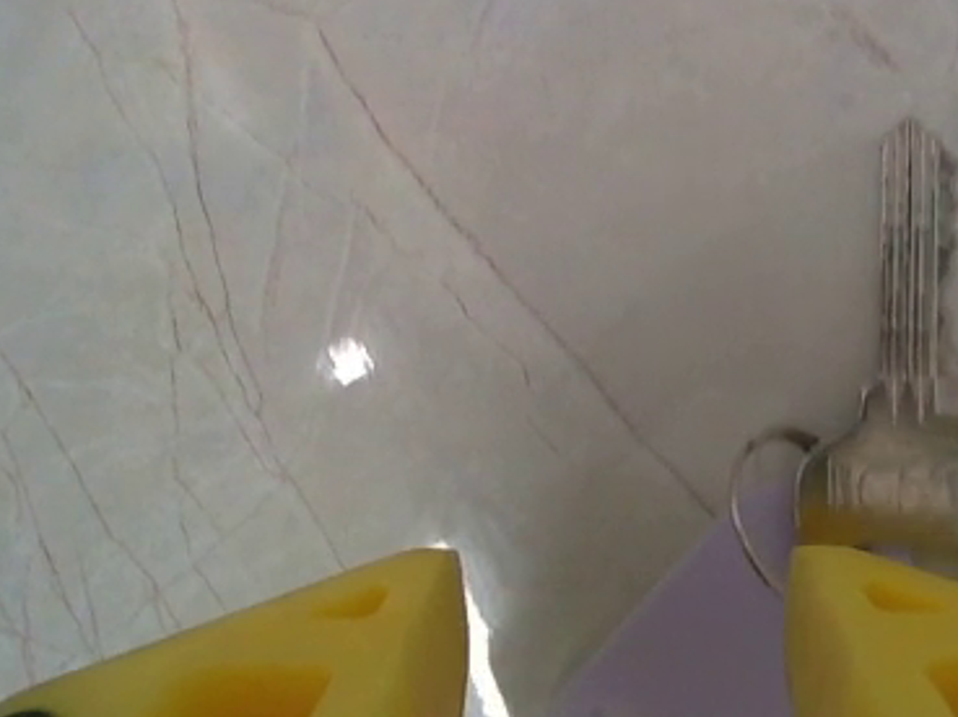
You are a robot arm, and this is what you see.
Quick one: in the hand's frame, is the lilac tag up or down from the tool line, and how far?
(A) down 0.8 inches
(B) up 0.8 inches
(A) down 0.8 inches
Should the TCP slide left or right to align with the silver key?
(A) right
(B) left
(A) right
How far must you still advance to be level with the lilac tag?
0.3 inches
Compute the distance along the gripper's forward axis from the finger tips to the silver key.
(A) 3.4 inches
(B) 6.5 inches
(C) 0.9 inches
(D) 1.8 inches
(C) 0.9 inches
